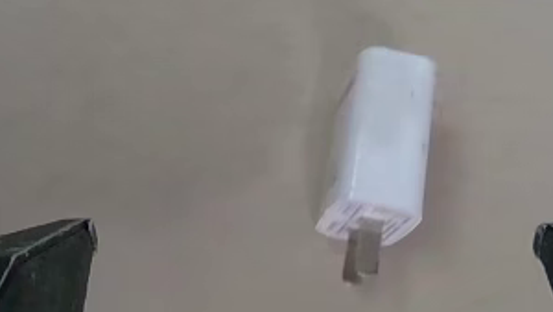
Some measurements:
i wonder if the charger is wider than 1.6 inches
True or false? False
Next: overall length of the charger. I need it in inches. Around 2.5 inches, longest side.
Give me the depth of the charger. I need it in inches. It's roughly 7.4 inches from the lens.
